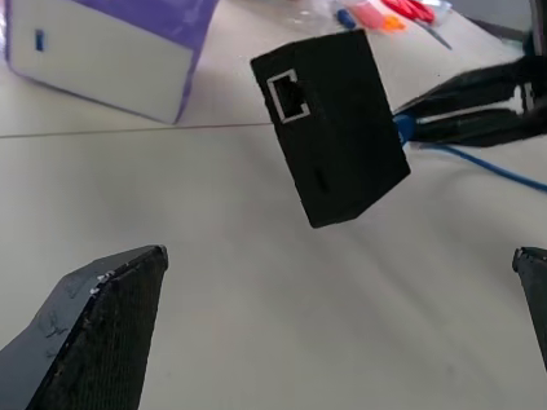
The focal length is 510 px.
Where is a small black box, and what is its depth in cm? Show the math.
Location: (327, 105)
Edge pixels: (305, 40), (364, 210)
Span in the image = √((364 - 305)² + (210 - 40)²) = 180 px
Actual span ≈ 6.4 cm
Depth = focal length · actual span / span in the image = 510 · 6.4 / 180 = 18.1 cm
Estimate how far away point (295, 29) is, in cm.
45.1
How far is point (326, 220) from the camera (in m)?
0.201
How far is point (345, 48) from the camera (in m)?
0.183
